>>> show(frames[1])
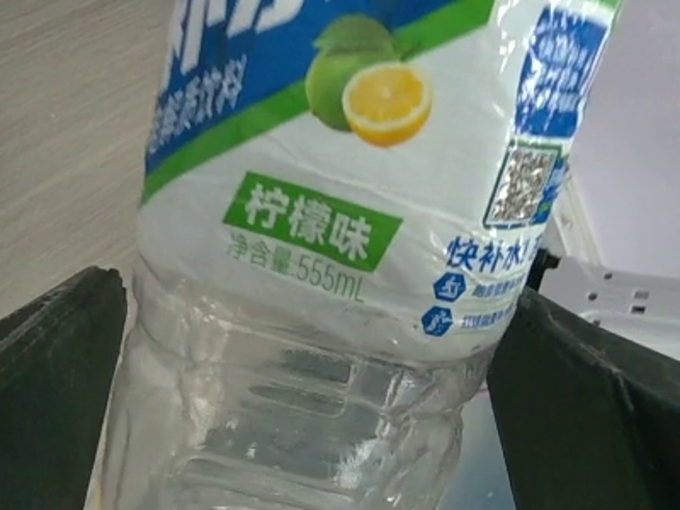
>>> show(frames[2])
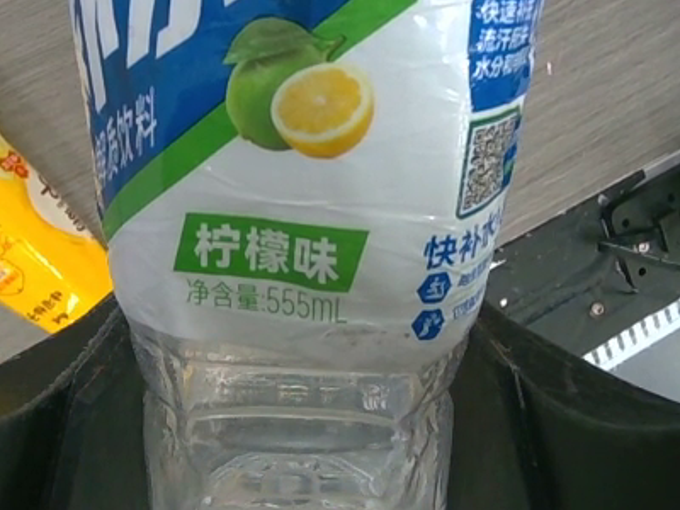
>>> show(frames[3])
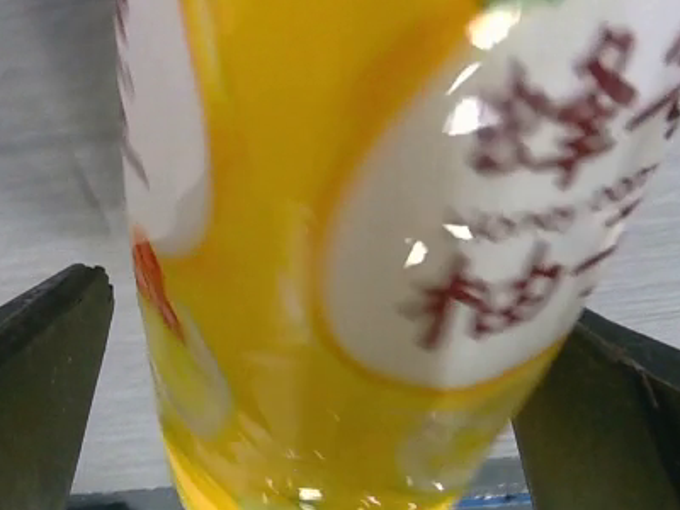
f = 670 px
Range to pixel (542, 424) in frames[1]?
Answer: About 113 mm.
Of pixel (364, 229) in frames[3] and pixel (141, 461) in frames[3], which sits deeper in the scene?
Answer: Pixel (141, 461) in frames[3].
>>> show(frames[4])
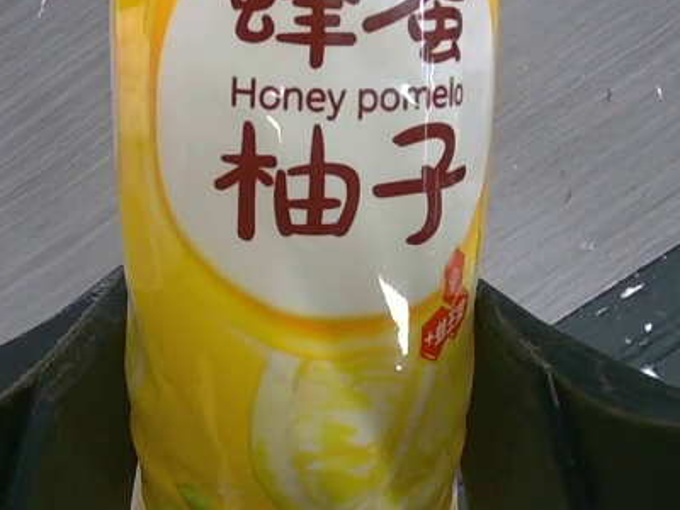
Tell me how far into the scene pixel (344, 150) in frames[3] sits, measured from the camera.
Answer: About 60 mm.
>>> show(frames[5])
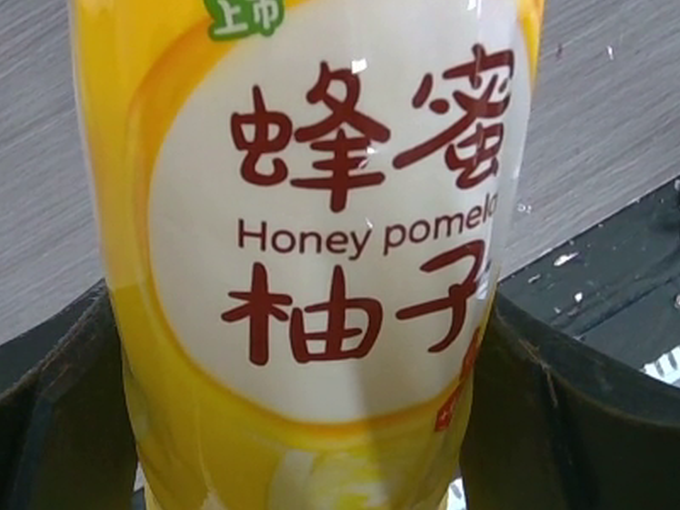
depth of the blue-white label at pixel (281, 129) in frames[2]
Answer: About 71 mm.
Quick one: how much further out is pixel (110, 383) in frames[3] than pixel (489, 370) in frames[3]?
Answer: About 141 mm.
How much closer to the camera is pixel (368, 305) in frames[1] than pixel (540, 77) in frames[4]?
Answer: 343 mm.
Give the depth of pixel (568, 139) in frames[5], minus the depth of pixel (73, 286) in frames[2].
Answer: 98 mm.
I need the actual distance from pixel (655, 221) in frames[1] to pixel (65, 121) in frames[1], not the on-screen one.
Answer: About 652 mm.
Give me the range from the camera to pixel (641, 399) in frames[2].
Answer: About 79 mm.
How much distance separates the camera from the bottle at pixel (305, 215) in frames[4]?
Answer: About 81 mm.
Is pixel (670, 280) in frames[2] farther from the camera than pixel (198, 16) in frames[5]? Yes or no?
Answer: Yes.
